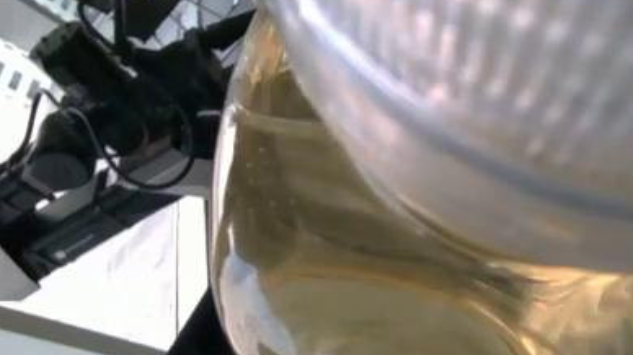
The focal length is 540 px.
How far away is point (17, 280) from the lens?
0.602m

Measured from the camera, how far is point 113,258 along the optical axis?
2210 mm

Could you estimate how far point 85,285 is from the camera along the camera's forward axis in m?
2.049

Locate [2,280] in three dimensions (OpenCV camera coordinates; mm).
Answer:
(-327, 111, 599)

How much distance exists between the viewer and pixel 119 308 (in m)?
2.081

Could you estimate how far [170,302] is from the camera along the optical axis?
2.262 meters

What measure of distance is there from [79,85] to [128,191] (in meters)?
0.117

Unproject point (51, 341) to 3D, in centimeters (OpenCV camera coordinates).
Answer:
(-83.4, 52.5, 177.8)

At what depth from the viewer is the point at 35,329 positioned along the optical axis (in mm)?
1773

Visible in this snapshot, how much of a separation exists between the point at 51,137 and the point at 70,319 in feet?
5.203

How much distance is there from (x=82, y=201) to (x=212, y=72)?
0.195m

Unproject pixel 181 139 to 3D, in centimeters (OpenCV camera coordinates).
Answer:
(-12.9, -3.7, 55.1)

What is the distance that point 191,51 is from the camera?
55.2cm

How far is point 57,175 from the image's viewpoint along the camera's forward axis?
0.558 meters

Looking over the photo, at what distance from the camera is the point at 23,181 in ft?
1.869
